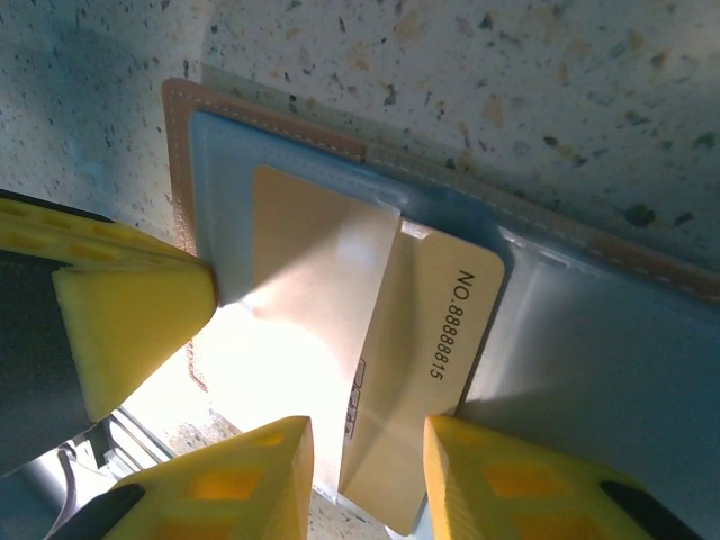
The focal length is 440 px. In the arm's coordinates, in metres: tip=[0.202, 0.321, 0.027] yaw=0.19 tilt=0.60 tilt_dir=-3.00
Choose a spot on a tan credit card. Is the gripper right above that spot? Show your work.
Tan credit card: pixel (439, 339)
Spot straight below the gripper: (386, 417)
Error right in the picture: about 0.011 m
Error up in the picture: about 0.025 m
Picture right, in the arm's axes = (cos(yaw), sin(yaw)) = (cos(0.19), sin(0.19)) = (0.982, 0.189)
Picture up, in the arm's axes = (-sin(yaw), cos(yaw)) = (-0.189, 0.982)
Move = error right * picture right + error up * picture up = 0.011 * (0.982, 0.189) + 0.025 * (-0.189, 0.982) = (0.006, 0.027) m
Target = tip + move = (0.202, 0.321) + (0.006, 0.027) = (0.208, 0.348) m
Distance to move = sqrt(0.006^2 + 0.027^2) = 0.028 m
Lined up (within 0.02 m)? 0.028 >= 0.02, so no
